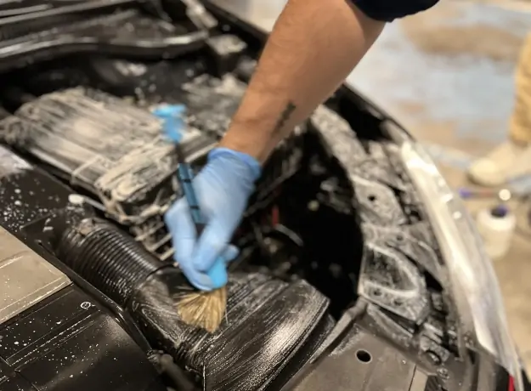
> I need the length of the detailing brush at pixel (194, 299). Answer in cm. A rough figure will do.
23 centimeters
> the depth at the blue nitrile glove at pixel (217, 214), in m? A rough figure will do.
0.97 meters
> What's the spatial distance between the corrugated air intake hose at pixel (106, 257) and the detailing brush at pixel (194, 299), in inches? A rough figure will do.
4 inches
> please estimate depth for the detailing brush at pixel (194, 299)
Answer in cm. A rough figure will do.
89 centimeters
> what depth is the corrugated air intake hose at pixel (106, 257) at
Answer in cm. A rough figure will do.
91 centimeters
